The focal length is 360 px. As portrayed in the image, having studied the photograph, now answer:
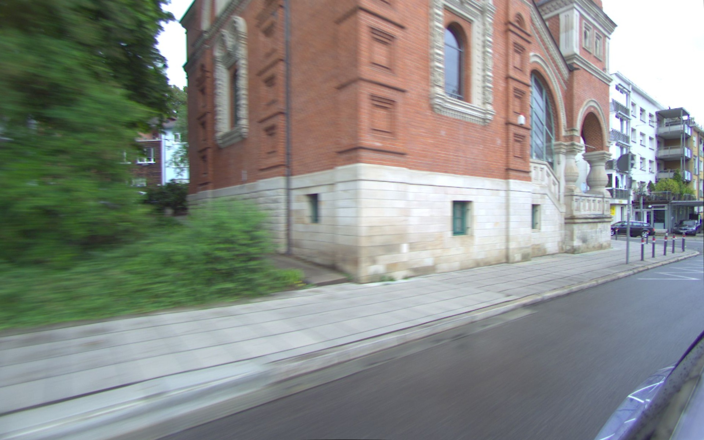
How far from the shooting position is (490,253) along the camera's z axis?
11.2 metres

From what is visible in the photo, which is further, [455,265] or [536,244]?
[536,244]

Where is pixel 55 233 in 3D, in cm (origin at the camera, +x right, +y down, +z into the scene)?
(-445, 26, 555)

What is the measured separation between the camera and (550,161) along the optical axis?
46.9 feet

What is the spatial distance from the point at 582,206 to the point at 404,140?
11.0 meters

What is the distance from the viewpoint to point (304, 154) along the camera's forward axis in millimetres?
9874

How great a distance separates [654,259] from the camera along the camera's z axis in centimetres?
1341

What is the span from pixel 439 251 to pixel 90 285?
299 inches

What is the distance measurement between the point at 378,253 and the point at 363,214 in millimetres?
946

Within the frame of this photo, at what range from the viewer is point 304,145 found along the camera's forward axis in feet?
32.4

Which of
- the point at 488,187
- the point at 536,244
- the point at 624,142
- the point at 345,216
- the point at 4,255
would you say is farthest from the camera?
the point at 624,142

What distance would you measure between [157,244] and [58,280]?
1.34m

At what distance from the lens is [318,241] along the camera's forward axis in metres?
9.33

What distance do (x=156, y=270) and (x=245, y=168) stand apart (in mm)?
7414

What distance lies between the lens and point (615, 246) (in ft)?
57.4

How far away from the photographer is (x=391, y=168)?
8.35m

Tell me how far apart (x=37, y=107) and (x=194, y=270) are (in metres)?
4.04

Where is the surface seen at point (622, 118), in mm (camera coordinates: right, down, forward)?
(27229, -9304, 36088)

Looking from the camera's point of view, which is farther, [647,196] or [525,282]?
[647,196]

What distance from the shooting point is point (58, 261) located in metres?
5.37

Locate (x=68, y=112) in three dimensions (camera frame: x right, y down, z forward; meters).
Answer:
(-4.45, -1.58, 5.81)

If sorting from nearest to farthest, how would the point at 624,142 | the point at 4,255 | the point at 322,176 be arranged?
the point at 4,255 → the point at 322,176 → the point at 624,142

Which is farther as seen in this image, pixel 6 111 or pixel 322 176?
pixel 322 176
